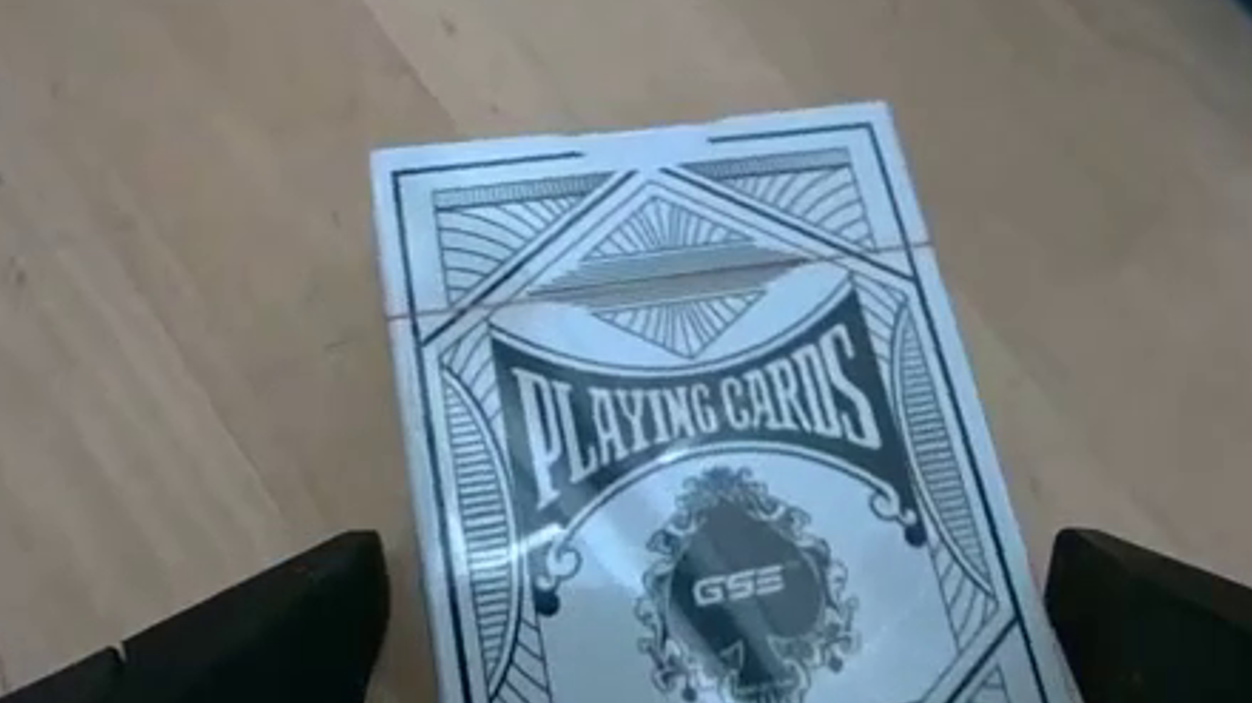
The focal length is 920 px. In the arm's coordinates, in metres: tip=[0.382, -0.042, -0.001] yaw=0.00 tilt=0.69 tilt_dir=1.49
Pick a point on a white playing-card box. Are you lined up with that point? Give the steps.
White playing-card box: at (704, 488)
Where the gripper would land, going straight down: (714, 563)
Offset right in the image ≈ -0.004 m
Offset up in the image ≈ 0.005 m
Image right, in the arm's axes = (cos(yaw), sin(yaw)) = (cos(0.00), sin(0.00)) = (1.000, 0.000)
Image up, in the arm's axes = (-sin(yaw), cos(yaw)) = (0.000, 1.000)
Move = offset right × image right + offset up × image up = -0.004 × (1.000, 0.000) + 0.005 × (0.000, 1.000) = (-0.004, 0.005) m
Target = tip + move = (0.382, -0.042) + (-0.004, 0.005) = (0.378, -0.037) m
Distance to move = √((-0.004)² + 0.005²) = 0.006 m
Lined up (within 0.02 m)? 0.006 < 0.02, so yes
